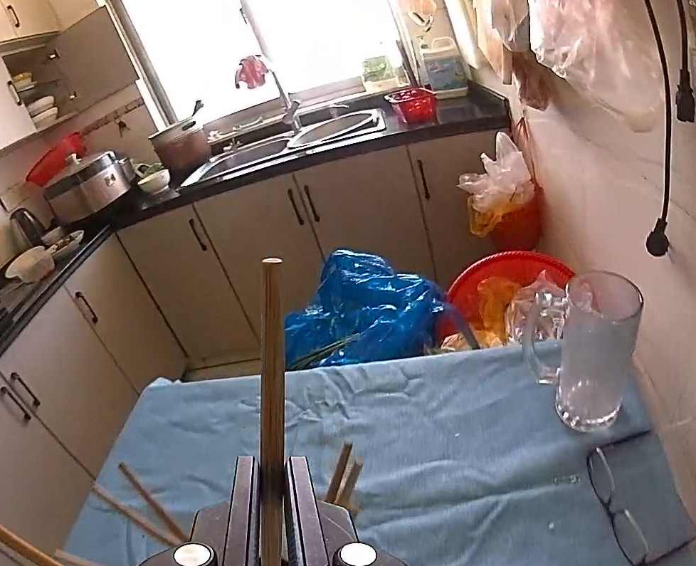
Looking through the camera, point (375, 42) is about 1.65 meters away.
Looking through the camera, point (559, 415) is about 0.43 meters away.
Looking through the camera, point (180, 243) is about 1.51 meters away.
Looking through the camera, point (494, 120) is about 1.22 meters away.
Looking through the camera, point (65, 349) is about 1.13 meters away.
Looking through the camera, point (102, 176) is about 1.41 meters away.
